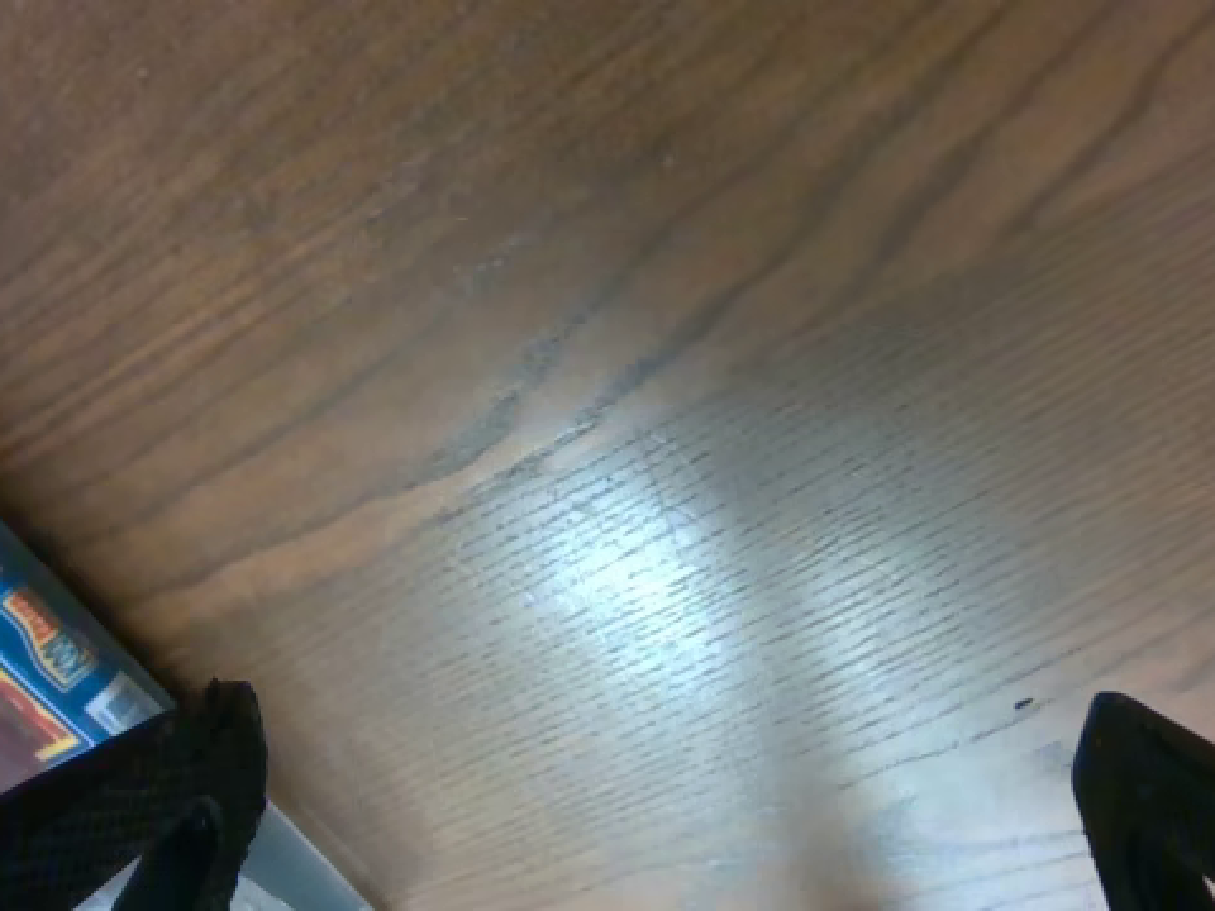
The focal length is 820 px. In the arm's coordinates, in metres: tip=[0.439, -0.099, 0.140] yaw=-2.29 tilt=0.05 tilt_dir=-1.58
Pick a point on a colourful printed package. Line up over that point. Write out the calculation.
Colourful printed package: at (3, 681)
Going straight down, the gripper lands at: (652, 370)
Gap right in the picture ≈ -0.195 m
Gap up in the picture ≈ -0.090 m
Picture right, in the arm's axes = (cos(yaw), sin(yaw)) = (cos(-2.29), sin(-2.29)) = (-0.659, -0.752)
Picture up, in the arm's axes = (-sin(yaw), cos(yaw)) = (0.752, -0.659)
Move = gap right · picture right + gap up · picture up = -0.195 · (-0.659, -0.752) + (-0.090) · (0.752, -0.659) = (0.061, 0.206) m
Target = tip + move = (0.439, -0.099) + (0.061, 0.206) = (0.500, 0.107) m
Distance to move = √(0.061² + 0.206²) = 0.215 m
Lined up already (within 0.02 m)? 0.215 ≥ 0.02, so no
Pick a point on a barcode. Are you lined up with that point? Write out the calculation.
Barcode: at (122, 707)
Going straight down, the gripper lands at: (652, 370)
Gap right in the picture ≈ -0.169 m
Gap up in the picture ≈ -0.107 m
Picture right, in the arm's axes = (cos(yaw), sin(yaw)) = (cos(-2.29), sin(-2.29)) = (-0.659, -0.752)
Picture up, in the arm's axes = (-sin(yaw), cos(yaw)) = (0.752, -0.659)
Move = gap right · picture right + gap up · picture up = -0.169 · (-0.659, -0.752) + (-0.107) · (0.752, -0.659) = (0.031, 0.198) m
Target = tip + move = (0.439, -0.099) + (0.031, 0.198) = (0.470, 0.099) m
Distance to move = √(0.031² + 0.198²) = 0.200 m
Lined up (within 0.02 m)? 0.200 ≥ 0.02, so no
